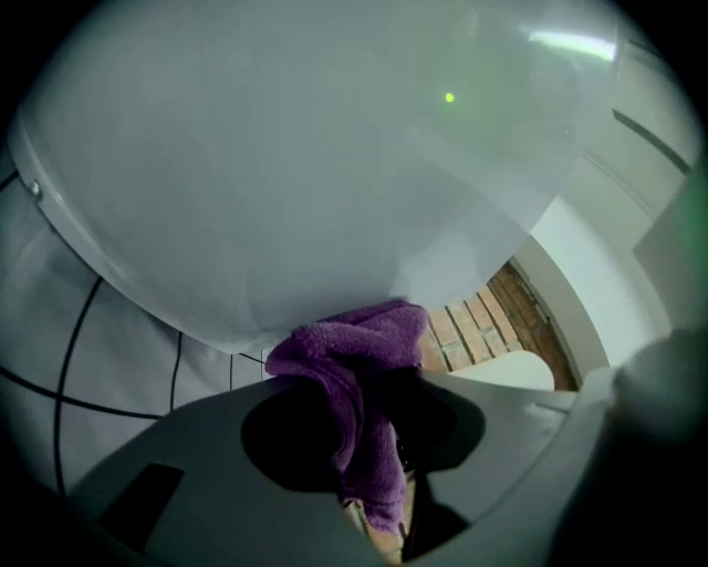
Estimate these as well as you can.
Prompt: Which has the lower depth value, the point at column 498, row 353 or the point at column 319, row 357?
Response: the point at column 319, row 357

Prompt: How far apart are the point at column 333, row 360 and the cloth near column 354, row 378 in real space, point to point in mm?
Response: 15 mm

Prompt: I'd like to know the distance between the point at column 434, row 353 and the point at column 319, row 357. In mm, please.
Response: 309 mm

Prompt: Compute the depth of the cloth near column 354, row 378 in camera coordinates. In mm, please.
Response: 80 mm

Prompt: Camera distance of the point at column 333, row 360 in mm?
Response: 79 mm

